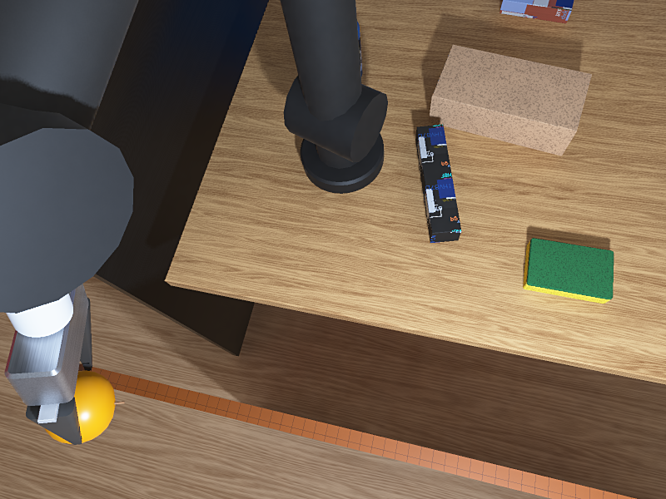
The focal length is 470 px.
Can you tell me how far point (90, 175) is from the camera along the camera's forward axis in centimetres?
25.3

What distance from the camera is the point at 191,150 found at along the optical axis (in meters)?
1.037

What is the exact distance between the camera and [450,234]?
714 mm

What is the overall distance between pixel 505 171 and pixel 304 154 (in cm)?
33.5

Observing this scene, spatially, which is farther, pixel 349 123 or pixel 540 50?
pixel 540 50

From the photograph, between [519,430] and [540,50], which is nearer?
[540,50]

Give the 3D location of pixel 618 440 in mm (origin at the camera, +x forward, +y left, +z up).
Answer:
(1353, -821, -550)

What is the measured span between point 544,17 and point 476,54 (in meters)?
0.212

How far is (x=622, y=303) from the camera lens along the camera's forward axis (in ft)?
2.213

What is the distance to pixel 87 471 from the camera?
1476 mm

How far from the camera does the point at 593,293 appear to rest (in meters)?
0.658

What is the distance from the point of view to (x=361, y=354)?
1.522 metres

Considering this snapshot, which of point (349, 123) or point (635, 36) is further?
point (635, 36)

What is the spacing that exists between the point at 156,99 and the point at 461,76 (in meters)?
0.552

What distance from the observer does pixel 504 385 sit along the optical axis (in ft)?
4.728

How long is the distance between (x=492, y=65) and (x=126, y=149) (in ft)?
2.089

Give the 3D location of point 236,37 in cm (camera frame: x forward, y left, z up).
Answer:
(115.2, 23.8, 52.0)
